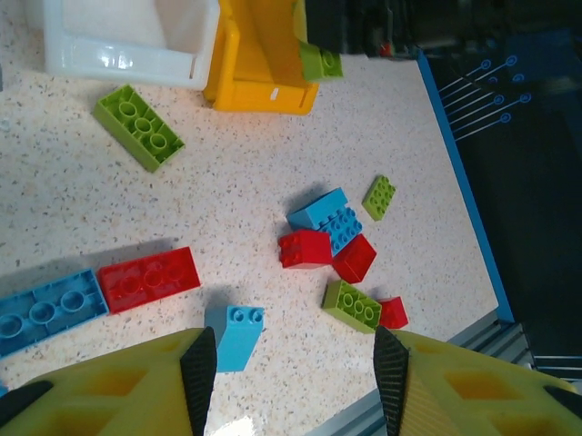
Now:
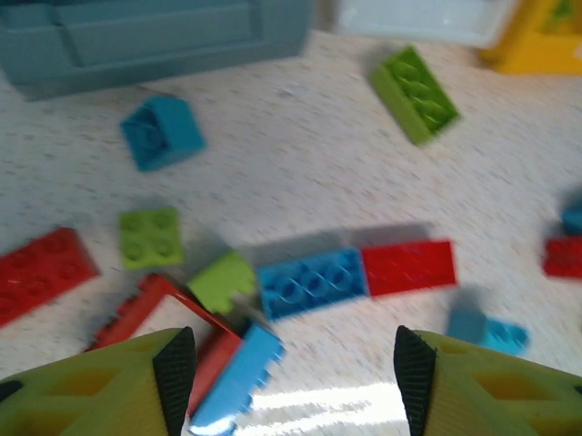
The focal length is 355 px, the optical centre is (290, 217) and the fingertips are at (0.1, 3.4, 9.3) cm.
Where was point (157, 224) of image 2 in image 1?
out of view
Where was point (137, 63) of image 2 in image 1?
out of view
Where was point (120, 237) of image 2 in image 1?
out of view
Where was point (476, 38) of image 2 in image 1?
[189, 82]
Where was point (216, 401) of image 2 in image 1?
out of view
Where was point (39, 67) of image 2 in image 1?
out of view
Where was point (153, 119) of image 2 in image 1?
out of view
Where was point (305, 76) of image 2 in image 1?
[18, 112]
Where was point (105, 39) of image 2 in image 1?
out of view
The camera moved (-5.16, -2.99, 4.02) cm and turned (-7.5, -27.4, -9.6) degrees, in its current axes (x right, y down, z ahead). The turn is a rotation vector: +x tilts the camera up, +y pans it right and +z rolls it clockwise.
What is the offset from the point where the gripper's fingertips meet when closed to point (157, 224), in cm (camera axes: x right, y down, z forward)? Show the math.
Match in image 1: out of view, so can't triangulate
Estimated depth ≈ 19.6 cm
Right of the camera = (x - centre x) * depth / focal length = (157 - 290) * 19.6 / 355 = -7.3 cm
Down from the camera = (y - centre y) * depth / focal length = (224 - 217) * 19.6 / 355 = 0.4 cm
Offset = (right, down, depth) - fingertips = (-7.3, 0.4, 19.6) - (0.1, 3.4, 9.3) = (-7.4, -3.0, 10.3) cm
Between the fingers? no
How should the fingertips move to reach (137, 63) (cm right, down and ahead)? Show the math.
Match in image 1: out of view, so can't triangulate
Estimated depth ≈ 17.7 cm
Right of the camera = (x - centre x) * depth / focal length = (137 - 290) * 17.7 / 355 = -7.6 cm
Down from the camera = (y - centre y) * depth / focal length = (63 - 217) * 17.7 / 355 = -7.7 cm
Offset = (right, down, depth) - fingertips = (-7.6, -7.7, 17.7) - (0.1, 3.4, 9.3) = (-7.7, -11.1, 8.4) cm
Between the fingers? no
